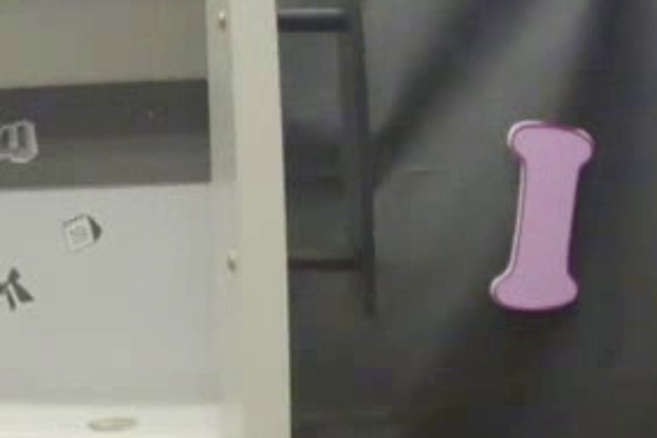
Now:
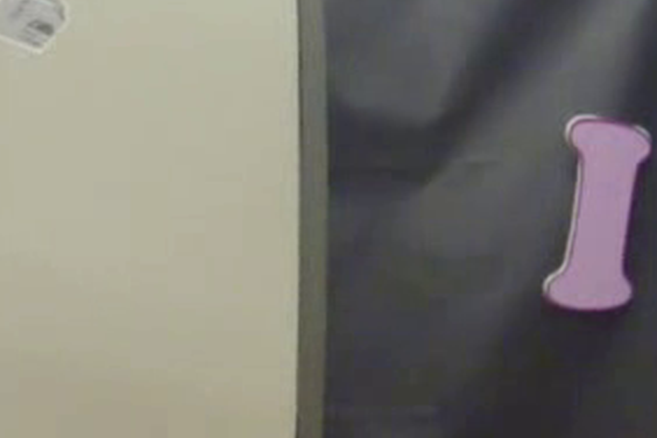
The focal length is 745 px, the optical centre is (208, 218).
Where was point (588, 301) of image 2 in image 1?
[534, 302]
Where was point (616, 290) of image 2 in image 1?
[561, 290]
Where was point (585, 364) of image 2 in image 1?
[534, 363]
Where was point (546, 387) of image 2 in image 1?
[495, 387]
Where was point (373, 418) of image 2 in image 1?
[333, 422]
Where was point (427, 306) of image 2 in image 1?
[377, 312]
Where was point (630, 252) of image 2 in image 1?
[574, 253]
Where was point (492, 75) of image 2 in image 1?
[434, 85]
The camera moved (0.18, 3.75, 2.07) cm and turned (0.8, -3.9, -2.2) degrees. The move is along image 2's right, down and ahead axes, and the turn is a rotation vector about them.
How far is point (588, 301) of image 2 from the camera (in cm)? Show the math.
In image 1: (534, 302)
Lens distortion: too large to triangulate
Estimated depth ≈ 94.0 cm
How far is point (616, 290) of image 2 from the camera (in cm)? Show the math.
In image 1: (561, 290)
Lens distortion: too large to triangulate
Estimated depth ≈ 93.5 cm
